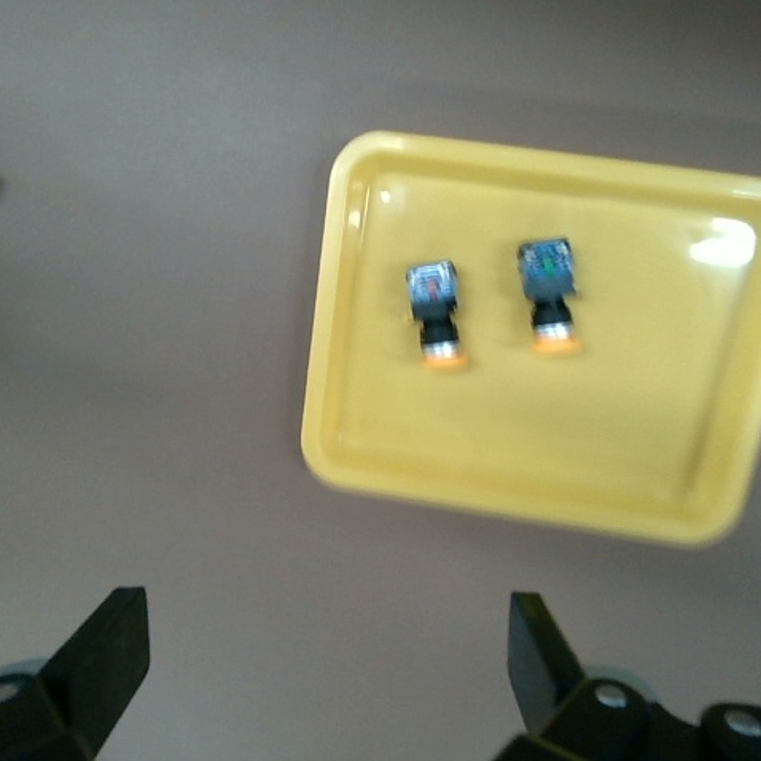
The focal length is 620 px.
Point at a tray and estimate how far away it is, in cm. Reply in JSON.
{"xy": [341, 459], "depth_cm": 49.1}
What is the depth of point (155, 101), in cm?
46.8
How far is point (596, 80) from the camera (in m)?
0.431
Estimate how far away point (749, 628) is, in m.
0.494
